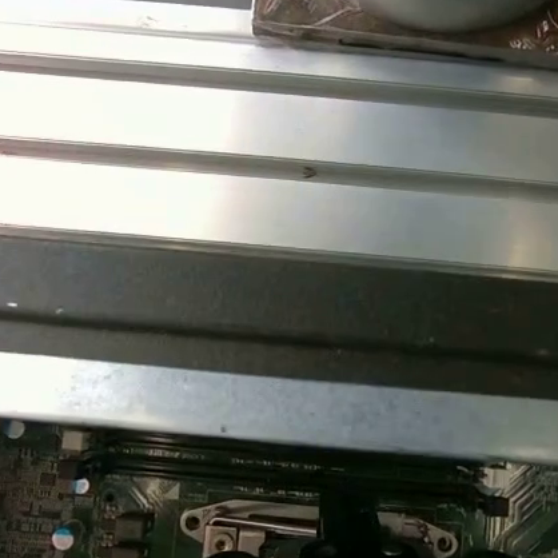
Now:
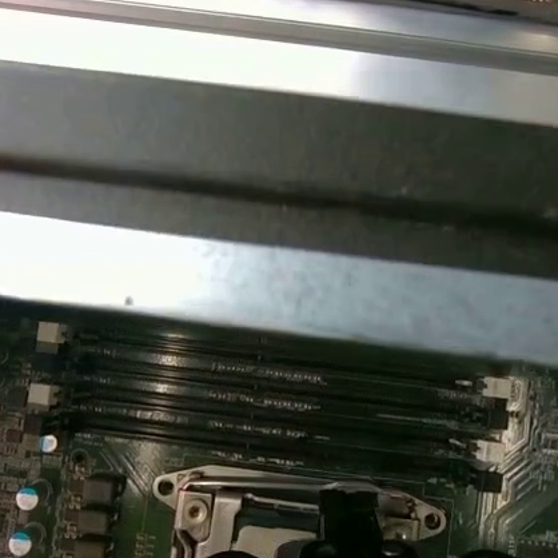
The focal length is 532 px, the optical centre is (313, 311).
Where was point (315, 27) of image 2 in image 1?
[314, 78]
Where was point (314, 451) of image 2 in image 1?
[330, 484]
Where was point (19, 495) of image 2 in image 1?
[55, 536]
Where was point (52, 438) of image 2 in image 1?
[85, 481]
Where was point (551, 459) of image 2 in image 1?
[554, 481]
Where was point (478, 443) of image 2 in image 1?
[485, 470]
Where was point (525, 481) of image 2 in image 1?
[529, 503]
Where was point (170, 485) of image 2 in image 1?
[196, 520]
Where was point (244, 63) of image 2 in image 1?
[249, 115]
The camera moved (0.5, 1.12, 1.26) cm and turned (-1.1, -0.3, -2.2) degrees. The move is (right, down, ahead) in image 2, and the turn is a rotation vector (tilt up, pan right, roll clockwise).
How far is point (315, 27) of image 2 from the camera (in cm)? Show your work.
Same point in image 1: (314, 78)
Lens distortion: small
Corrected for the turn = (314, 78) rotated by (1.1, 0.3, 2.2) degrees = (326, 66)
Parallax in y = 66 − 27 = 39 px
Pixels from centre = 66 − 311 = -245 px
Depth = (focal length × move down − pixels from centre × move ahead) ÷ parallax = (532 × 1.12 − (-245) × 1.26) ÷ 39 = (595.84 − (-308.7)) ÷ 39 = 904.54 ÷ 39 = 23.2 cm
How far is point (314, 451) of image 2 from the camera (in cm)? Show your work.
Same point in image 1: (330, 484)
Lens distortion: small
Corrected for the turn = (330, 484) rotated by (1.1, 0.3, 2.2) degrees = (326, 473)
Parallax in y = 473 − 451 = 22 px
Pixels from centre = 473 − 311 = 162 px
Depth = (focal length × move down − pixels from centre × move ahead) ÷ parallax = (532 × 1.12 − 162 × 1.26) ÷ 22 = (595.84 − 204.12) ÷ 22 = 391.72 ÷ 22 = 17.8 cm
